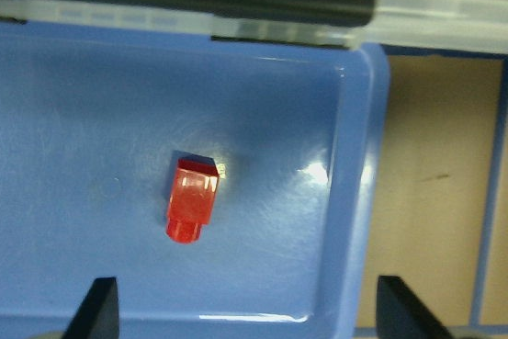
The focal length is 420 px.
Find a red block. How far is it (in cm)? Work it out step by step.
Pixel: (197, 178)
Opposite edges: (182, 243), (200, 162)
Size in pixels = sqrt((200 - 182)^2 + (243 - 162)^2) = 83 px
Real size: about 6.4 cm
Depth = focal length * real size / size in pixels = 420 * 6.4 / 83 = 32.4 cm
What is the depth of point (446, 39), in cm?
24.5
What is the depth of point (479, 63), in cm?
35.5
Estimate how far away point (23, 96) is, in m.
0.326
